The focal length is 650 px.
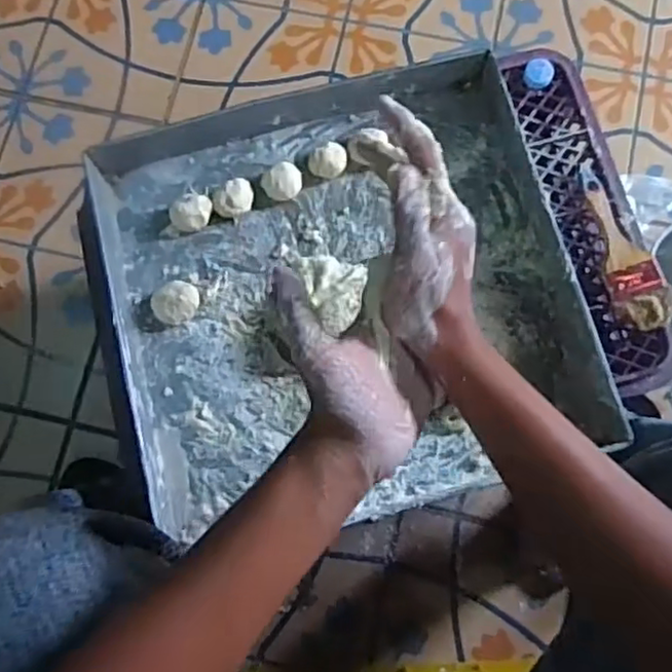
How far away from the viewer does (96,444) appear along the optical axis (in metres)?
0.977

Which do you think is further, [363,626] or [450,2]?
[450,2]

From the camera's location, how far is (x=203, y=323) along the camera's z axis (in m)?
0.710

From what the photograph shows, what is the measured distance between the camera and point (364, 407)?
1.286 feet

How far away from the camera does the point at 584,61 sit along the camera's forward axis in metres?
1.095

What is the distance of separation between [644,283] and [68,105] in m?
0.933

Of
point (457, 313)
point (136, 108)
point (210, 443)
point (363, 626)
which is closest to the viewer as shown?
point (457, 313)

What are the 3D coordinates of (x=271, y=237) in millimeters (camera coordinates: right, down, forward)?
(-72, -110, 730)

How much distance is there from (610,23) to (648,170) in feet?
0.908

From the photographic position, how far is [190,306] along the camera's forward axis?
2.296 ft

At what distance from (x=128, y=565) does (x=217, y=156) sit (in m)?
0.480

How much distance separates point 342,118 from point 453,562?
616 millimetres

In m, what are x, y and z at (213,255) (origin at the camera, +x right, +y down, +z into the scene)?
(-0.137, -0.090, 0.729)

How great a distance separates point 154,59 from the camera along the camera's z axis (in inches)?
43.17

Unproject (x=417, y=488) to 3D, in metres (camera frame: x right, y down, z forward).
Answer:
(0.083, 0.155, 0.663)

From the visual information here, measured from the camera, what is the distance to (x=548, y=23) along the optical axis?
3.603 ft

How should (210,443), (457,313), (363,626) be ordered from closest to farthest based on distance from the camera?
(457,313) < (210,443) < (363,626)

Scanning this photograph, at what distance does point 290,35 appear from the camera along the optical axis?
110.4 centimetres

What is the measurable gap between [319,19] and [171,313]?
2.226 ft

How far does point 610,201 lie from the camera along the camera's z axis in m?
0.726

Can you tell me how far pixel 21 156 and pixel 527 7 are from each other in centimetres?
88.8

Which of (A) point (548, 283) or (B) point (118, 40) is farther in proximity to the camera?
(B) point (118, 40)

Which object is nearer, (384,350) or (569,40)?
(384,350)
